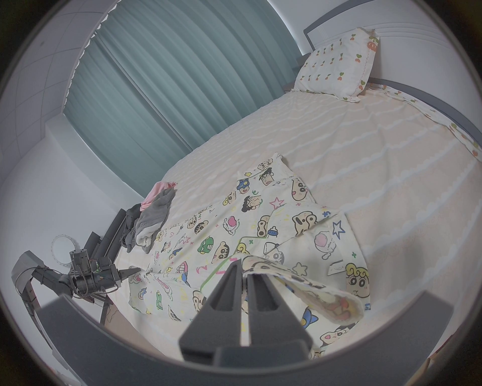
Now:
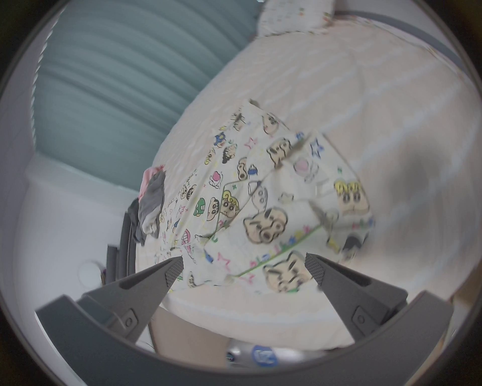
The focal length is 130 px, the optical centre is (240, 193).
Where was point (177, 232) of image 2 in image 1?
[173, 260]
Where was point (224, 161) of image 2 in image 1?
[243, 209]
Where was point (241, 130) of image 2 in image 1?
[269, 186]
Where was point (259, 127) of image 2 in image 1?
[287, 190]
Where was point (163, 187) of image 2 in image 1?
[169, 205]
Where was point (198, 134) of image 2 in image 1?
[221, 169]
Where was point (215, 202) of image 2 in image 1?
[224, 247]
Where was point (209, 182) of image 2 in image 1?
[223, 225]
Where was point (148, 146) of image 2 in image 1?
[166, 157]
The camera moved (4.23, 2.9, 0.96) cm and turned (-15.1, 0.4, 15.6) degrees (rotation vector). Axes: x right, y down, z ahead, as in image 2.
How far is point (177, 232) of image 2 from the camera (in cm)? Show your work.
Match in image 1: (173, 260)
Lens distortion: too large to triangulate
Estimated depth: about 34.0 cm
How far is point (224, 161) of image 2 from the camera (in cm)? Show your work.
Match in image 1: (243, 209)
Lens distortion: small
With the camera's turn undone = (243, 209) rotated by (15.1, -0.4, -15.6) degrees = (242, 174)
Disparity in x = 242 - 224 = 18 px
Pixels from centre = 242 - 240 = 2 px
Depth = (focal length * move right - pixels from centre * move ahead) / disparity = (130 * 4.23 - 2 * 0.96) / 18 = (549.9 - 1.92) / 18 = 547.98 / 18 = 30.4 cm
